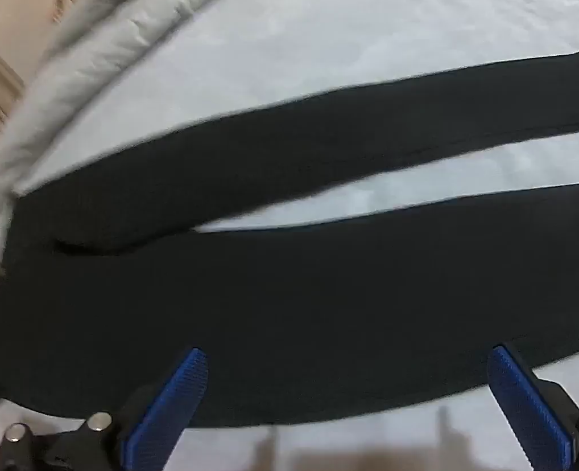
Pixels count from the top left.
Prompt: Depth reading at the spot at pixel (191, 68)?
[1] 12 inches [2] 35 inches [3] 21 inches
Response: [3] 21 inches

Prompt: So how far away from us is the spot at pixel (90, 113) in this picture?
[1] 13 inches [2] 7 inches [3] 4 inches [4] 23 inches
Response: [4] 23 inches

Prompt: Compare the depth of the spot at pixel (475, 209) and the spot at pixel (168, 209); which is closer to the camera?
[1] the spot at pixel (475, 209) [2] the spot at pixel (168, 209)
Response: [1] the spot at pixel (475, 209)

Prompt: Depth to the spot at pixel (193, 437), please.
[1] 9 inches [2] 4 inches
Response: [1] 9 inches

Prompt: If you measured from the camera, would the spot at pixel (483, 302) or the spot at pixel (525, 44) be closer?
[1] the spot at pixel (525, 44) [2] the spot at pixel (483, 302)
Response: [2] the spot at pixel (483, 302)

